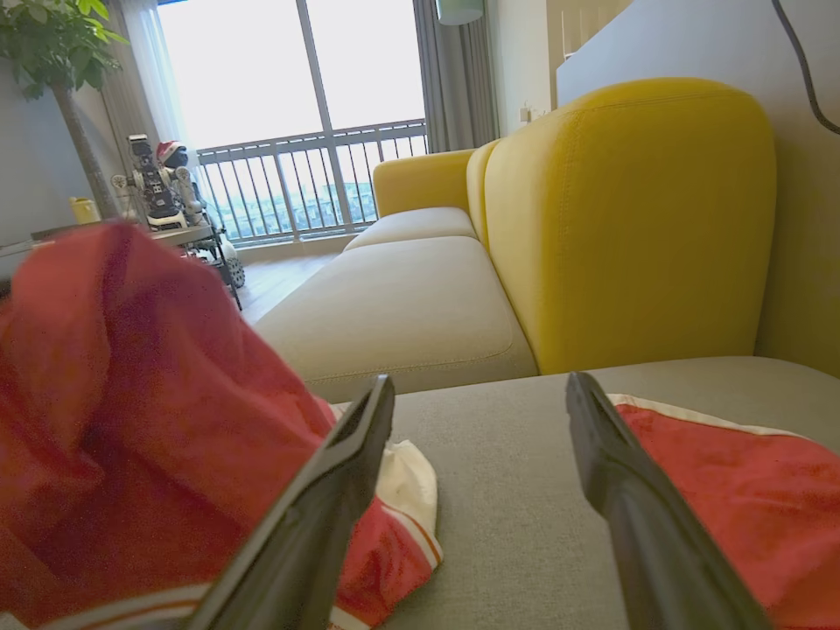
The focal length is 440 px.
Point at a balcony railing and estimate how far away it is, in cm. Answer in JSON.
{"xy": [291, 193], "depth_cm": 317.2}
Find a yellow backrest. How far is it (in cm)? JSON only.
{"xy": [630, 182], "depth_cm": 47.9}
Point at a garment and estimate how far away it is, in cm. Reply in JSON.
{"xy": [120, 427], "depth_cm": 16.7}
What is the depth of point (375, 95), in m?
2.981
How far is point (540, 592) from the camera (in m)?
0.228
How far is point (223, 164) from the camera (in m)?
3.090
